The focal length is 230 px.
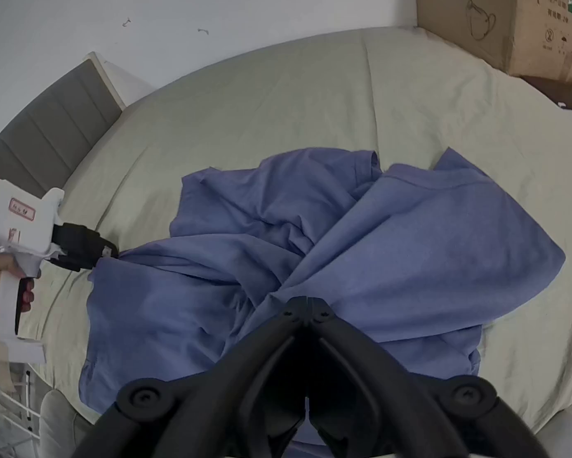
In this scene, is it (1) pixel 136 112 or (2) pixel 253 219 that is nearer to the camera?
(2) pixel 253 219

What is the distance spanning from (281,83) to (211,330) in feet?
1.65

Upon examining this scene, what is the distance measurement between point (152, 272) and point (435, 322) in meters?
0.25

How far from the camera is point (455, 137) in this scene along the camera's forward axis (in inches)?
9.64

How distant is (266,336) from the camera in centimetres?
8.0

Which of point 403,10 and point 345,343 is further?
point 403,10

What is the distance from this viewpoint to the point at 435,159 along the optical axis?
0.772 feet

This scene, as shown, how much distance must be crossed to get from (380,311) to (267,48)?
0.98 meters

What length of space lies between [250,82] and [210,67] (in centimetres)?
48.2

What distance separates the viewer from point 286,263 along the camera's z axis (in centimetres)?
19.2

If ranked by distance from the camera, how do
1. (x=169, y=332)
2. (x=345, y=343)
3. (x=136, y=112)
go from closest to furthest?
(x=345, y=343) < (x=169, y=332) < (x=136, y=112)

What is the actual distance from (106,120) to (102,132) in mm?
76

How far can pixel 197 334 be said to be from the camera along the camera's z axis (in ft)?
0.62

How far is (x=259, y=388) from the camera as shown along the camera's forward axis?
5.9cm

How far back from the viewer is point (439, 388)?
0.162ft

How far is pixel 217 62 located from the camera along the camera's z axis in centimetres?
81.2

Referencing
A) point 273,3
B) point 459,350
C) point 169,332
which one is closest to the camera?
point 459,350

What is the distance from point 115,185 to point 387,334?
54.7cm

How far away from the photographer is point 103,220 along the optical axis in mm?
364

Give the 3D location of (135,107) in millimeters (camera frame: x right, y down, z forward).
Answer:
(-703, -527, 838)

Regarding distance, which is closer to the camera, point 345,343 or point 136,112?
point 345,343

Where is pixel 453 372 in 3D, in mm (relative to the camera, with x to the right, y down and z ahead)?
(112, 105, 116)

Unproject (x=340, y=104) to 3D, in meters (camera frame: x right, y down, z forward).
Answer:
(0.090, -0.208, 0.348)
